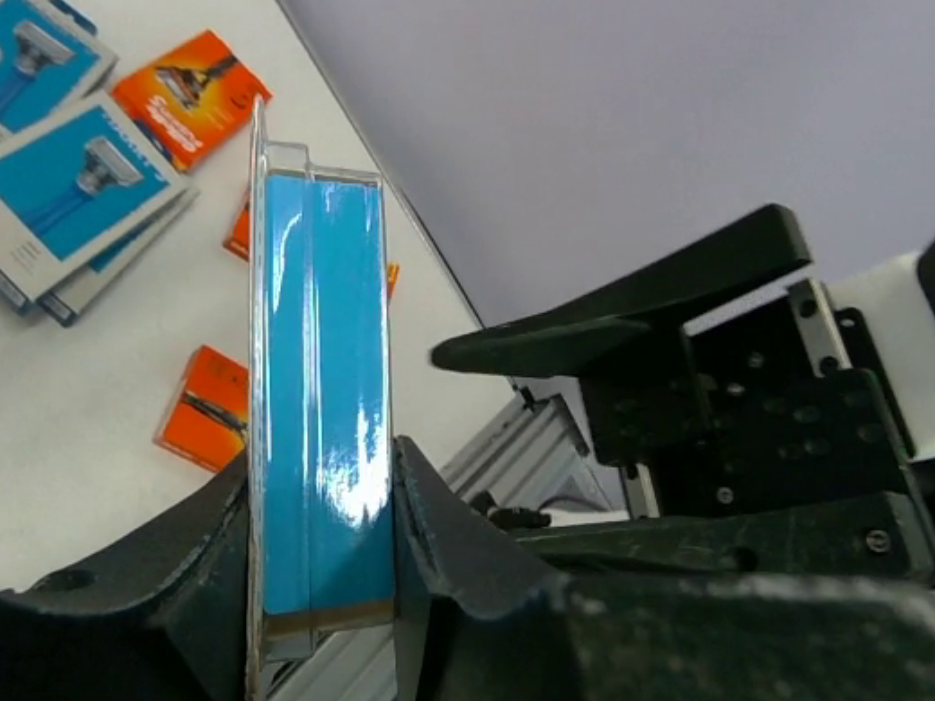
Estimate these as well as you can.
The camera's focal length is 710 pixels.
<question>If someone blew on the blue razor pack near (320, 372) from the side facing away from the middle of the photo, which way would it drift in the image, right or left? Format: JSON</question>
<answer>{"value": "right"}</answer>
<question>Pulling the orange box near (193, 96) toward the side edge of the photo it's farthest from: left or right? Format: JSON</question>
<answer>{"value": "right"}</answer>
